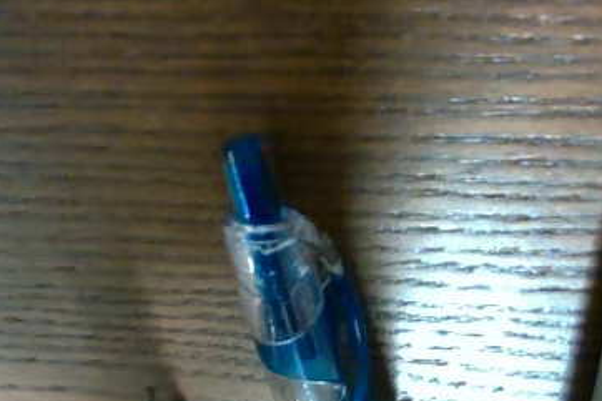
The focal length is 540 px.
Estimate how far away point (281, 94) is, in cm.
7.0
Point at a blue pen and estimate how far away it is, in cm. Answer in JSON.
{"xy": [296, 290], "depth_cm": 7.7}
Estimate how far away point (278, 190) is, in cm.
7.6
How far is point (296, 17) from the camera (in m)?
0.066
